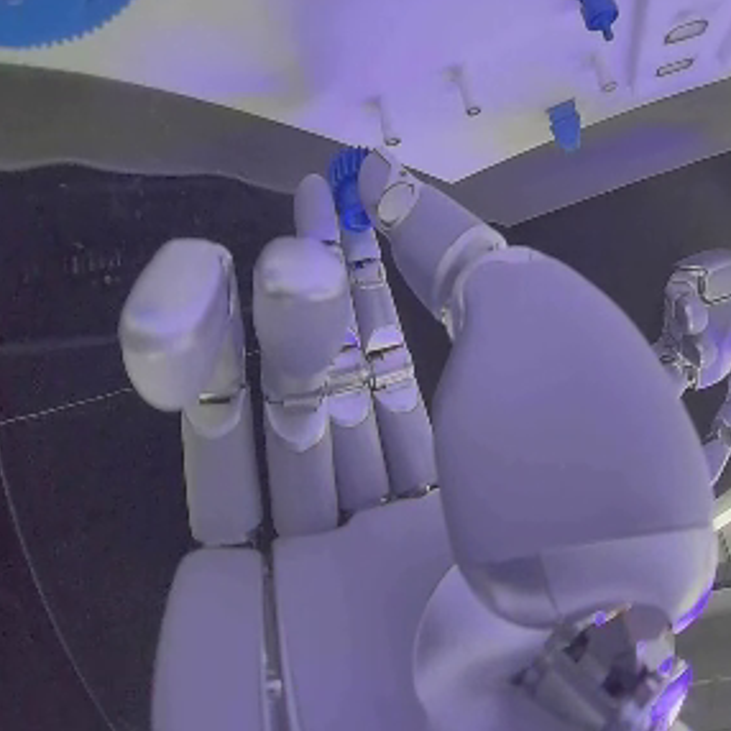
The front-to-back separation from point (264, 85) back to point (192, 131) is 20 millimetres.
In this photo, of point (502, 85) and point (190, 34), the more distant one is point (502, 85).
By my estimate, point (599, 131) is 220 millimetres from the camera.
Point (448, 134) sits deeper in the scene than point (198, 162), by 31 millimetres.
The distance separating point (190, 34) and point (502, 85) is roughly 150 millimetres.
